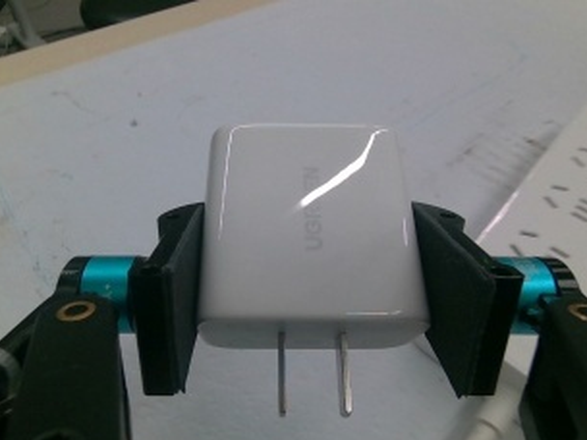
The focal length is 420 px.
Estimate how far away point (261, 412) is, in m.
0.167
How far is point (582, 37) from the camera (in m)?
0.388
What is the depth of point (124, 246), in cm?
21.5
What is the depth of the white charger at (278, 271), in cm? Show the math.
Physical span ≈ 4.8 cm
Edge pixels: (201, 271), (419, 271)
Span in pixels = 419 - 201 = 218 px
Distance = focal length · physical span / span in pixels = 420 · 4.8 / 218 = 9.2 cm
